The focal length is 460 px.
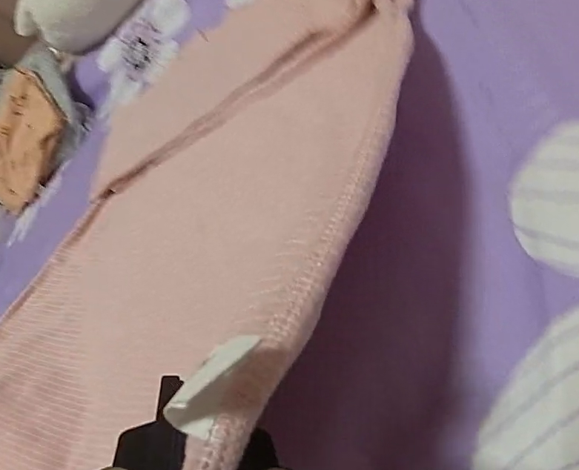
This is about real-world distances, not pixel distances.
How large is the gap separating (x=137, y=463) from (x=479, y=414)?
0.101 m

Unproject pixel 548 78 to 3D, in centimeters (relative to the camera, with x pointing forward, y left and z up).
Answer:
(16.2, -11.3, 6.7)

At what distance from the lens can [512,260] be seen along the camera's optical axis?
14.3 centimetres

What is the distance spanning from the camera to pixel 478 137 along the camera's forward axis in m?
0.176

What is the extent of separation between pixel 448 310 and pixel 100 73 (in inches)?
28.34

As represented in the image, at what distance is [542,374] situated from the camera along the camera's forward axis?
117 mm

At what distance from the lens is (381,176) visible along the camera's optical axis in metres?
0.204

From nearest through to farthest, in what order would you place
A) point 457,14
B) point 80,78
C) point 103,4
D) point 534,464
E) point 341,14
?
point 534,464
point 457,14
point 341,14
point 103,4
point 80,78

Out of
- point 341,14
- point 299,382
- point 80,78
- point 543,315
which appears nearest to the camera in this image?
point 543,315

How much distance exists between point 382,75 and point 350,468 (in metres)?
0.159

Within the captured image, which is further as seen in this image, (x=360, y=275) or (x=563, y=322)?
(x=360, y=275)

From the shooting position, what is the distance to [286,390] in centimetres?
17.9

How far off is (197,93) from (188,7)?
0.761 feet

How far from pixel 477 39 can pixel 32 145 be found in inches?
29.33

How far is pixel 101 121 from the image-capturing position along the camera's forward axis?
2.165 feet

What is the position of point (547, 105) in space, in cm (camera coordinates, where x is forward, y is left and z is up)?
(15.8, -10.7, 5.3)

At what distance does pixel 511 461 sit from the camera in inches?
4.29

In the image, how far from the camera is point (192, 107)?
0.396m

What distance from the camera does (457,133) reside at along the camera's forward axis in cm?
18.5

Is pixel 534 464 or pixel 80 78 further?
pixel 80 78

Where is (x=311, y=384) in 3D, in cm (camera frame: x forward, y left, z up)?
(17.3, -1.0, -5.8)

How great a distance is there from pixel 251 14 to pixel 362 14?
179 mm

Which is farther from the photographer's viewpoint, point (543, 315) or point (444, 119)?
point (444, 119)
